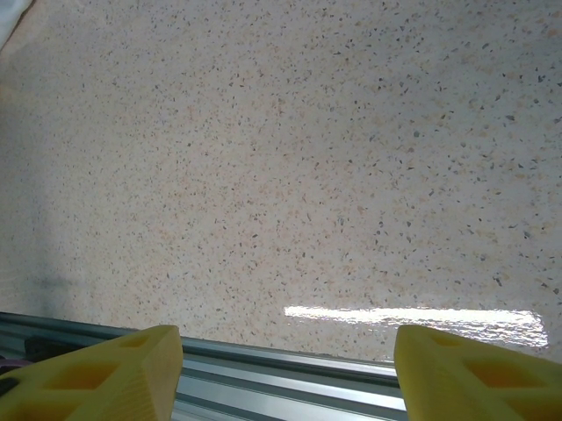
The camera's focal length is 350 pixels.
How far apart, point to point, are the surface at x=290, y=99 and the surface at x=531, y=59? Reply in plain English. From the surface at x=290, y=99 to the surface at x=531, y=59 it is 15.1 centimetres.
Where along the depth axis is the surface at x=19, y=164, counting from the camera? Reply in plain English. The depth of the surface at x=19, y=164 is 52.0 centimetres.
How distant is the surface at x=336, y=44 from the surface at x=225, y=266? Reply in plain English. Between the surface at x=225, y=266 and the surface at x=336, y=44, the distance is 20.2 centimetres.
Which one is deeper in the image, the surface at x=531, y=59 or the surface at x=290, y=99? Reply in plain English. When the surface at x=290, y=99 and the surface at x=531, y=59 are compared by camera distance, the farther is the surface at x=290, y=99.
